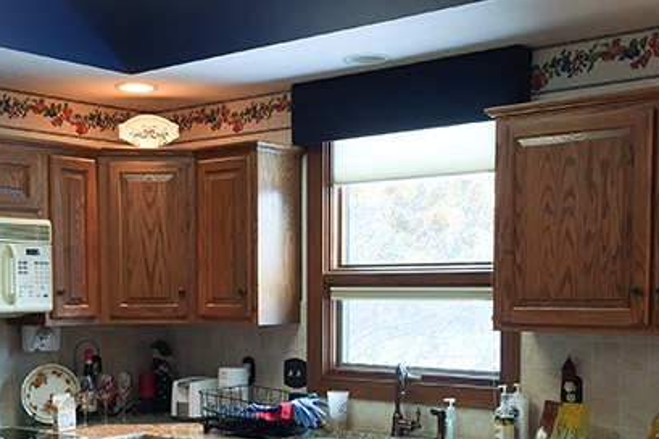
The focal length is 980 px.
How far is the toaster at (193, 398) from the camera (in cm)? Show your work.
Endpoints: (171, 386), (218, 386)
Real size ≈ 21.4 cm
Apparent size = 218 − 171 = 47 px
Depth = focal length × real size ÷ apparent size = 980 × 21.4 ÷ 47 = 446.2 cm
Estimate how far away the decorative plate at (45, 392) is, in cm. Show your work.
Endpoints: (67, 367), (28, 416)
Real size ≈ 28.1 cm
Apparent size = √((67 − 28)² + (416 − 367)²) = 63 px
Depth = focal length × real size ÷ apparent size = 980 × 28.1 ÷ 63 = 437.1 cm
